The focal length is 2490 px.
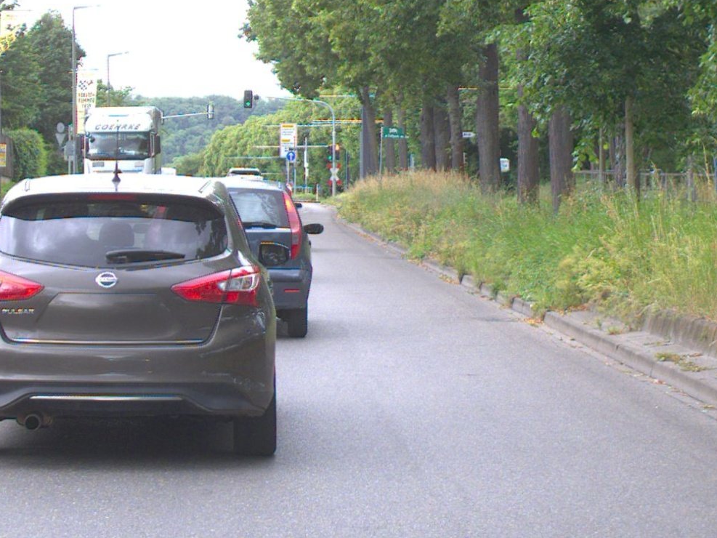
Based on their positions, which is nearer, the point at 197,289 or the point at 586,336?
the point at 197,289

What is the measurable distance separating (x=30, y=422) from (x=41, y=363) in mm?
316

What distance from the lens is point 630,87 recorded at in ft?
109

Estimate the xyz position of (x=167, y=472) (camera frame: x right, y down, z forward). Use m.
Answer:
(-0.99, 1.05, 12.93)

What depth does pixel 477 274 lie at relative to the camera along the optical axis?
36.6 meters

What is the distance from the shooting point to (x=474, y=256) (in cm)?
3976

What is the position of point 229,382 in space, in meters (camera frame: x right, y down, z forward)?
(-0.65, 0.56, 12.51)

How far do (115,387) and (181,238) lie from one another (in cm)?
86

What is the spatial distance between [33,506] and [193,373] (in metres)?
1.29

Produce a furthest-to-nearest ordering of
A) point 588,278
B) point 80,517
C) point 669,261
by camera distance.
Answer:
point 588,278
point 669,261
point 80,517

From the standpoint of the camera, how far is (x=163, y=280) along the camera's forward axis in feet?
41.4

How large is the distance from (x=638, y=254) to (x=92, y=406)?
12.9 meters

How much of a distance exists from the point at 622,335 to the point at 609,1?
11.0 meters

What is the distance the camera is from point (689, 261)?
22.5 metres

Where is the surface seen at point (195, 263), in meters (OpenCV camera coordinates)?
(-0.83, -0.03, 12.63)

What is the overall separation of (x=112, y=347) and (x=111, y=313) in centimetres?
18

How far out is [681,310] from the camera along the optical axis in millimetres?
21978

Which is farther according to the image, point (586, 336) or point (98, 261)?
point (586, 336)

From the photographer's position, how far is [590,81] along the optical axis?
114ft

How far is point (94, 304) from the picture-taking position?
41.0 ft

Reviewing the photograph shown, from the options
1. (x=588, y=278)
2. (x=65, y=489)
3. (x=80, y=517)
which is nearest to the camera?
(x=80, y=517)

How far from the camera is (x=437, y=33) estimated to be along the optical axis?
197ft

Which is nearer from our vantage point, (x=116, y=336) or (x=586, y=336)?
(x=116, y=336)
